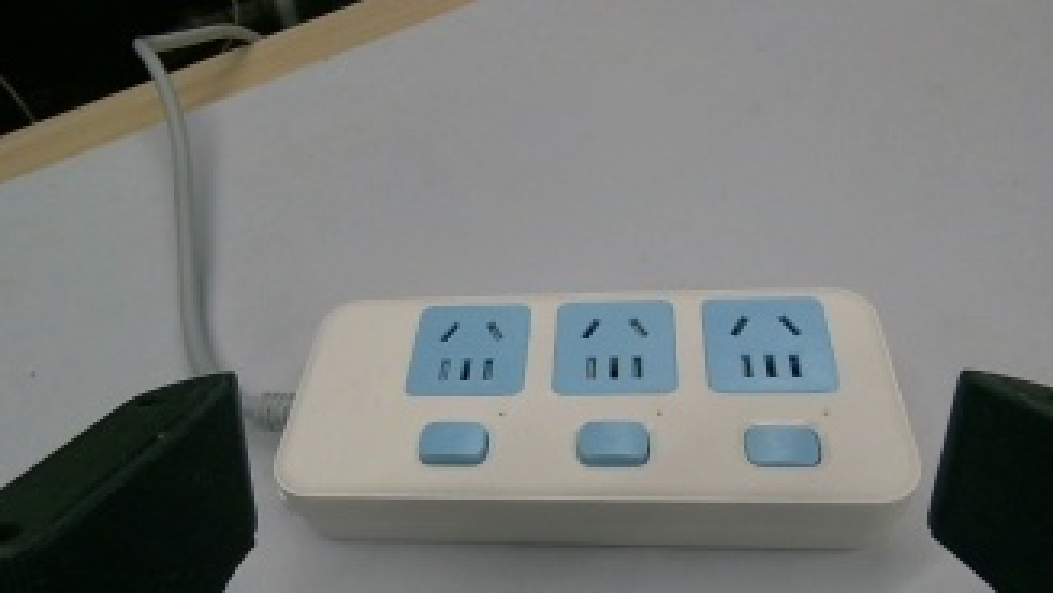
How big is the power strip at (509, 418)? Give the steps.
True size ≈ 16.4 cm
Edges: (291, 418), (906, 418)
Size in pixels = 906 - 291 = 615 px
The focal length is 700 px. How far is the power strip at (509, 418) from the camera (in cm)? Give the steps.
Distance from the camera = focal length · true size / size in pixels = 700 · 16.4 / 615 = 18.7 cm
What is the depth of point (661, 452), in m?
0.176
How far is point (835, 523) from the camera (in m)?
0.171
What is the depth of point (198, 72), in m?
0.426
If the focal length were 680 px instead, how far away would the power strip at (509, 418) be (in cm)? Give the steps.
Distance from the camera = focal length · true size / size in pixels = 680 · 16.4 / 615 = 18.1 cm
